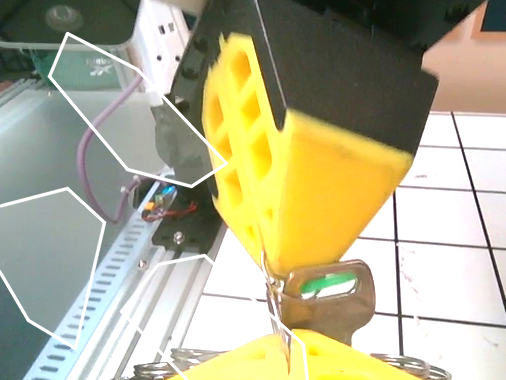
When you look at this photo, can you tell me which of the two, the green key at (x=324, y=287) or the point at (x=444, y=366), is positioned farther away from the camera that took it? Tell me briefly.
It would be the point at (x=444, y=366).

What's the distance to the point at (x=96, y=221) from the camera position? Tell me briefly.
It's about 52.8 cm away.

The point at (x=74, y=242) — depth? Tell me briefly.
I'd estimate 50.2 cm.

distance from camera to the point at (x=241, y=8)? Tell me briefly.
Its depth is about 10.0 cm.

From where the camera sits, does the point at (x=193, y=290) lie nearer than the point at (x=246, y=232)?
No.

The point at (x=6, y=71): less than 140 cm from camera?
No.

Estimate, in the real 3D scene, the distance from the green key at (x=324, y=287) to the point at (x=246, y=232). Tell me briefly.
The distance is about 2.6 cm.

